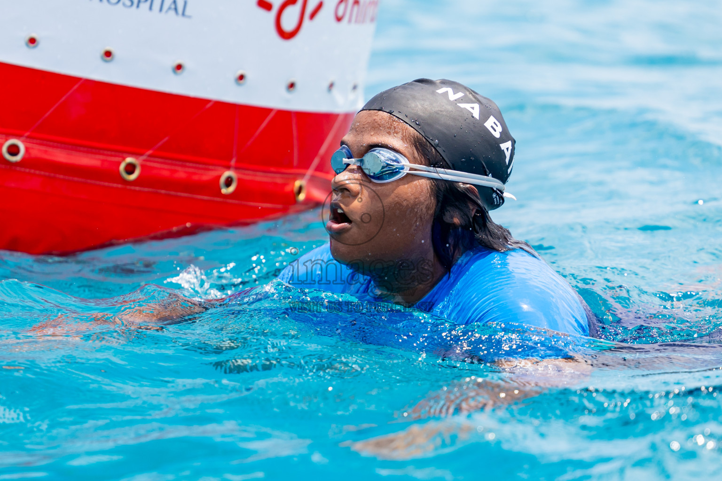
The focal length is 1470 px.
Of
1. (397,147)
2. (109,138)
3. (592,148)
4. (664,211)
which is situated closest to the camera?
(397,147)

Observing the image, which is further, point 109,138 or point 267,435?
point 109,138

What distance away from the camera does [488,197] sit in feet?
21.7

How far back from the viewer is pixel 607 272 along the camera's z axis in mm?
9508

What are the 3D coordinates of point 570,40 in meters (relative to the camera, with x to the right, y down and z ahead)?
(3.77, -3.59, 26.41)

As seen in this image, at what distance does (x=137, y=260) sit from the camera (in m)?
9.47

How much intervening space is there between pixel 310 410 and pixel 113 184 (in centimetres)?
449

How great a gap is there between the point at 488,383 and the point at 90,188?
473cm

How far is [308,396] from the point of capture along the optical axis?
538 centimetres

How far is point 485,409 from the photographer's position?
4926mm

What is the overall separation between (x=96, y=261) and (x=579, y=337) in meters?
4.42

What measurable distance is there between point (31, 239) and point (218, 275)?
120 cm

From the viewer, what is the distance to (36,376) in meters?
5.53

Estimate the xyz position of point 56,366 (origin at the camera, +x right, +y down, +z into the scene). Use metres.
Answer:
(-1.18, 0.49, 5.68)

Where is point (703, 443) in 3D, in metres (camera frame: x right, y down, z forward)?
(1.12, 0.66, 4.79)

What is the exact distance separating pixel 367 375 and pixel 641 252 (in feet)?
17.1

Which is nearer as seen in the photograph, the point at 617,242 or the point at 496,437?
the point at 496,437

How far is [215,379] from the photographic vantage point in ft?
18.7

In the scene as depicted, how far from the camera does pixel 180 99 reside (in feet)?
30.9

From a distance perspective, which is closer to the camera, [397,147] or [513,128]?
[397,147]

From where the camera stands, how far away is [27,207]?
9.17 metres

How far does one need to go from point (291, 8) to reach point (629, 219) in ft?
11.5

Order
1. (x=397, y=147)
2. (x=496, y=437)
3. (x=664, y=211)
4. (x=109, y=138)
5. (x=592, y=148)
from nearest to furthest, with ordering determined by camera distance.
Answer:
1. (x=496, y=437)
2. (x=397, y=147)
3. (x=109, y=138)
4. (x=664, y=211)
5. (x=592, y=148)
